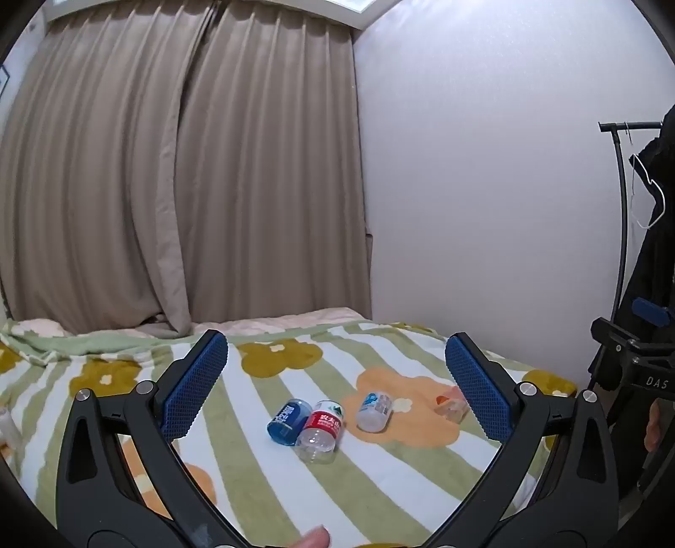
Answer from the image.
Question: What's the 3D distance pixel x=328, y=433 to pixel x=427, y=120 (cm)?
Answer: ~99 cm.

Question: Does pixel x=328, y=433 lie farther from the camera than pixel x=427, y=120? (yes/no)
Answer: No.

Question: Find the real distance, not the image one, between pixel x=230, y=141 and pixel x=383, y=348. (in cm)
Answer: ~105 cm.

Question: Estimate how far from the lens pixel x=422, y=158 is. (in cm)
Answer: ~85 cm.

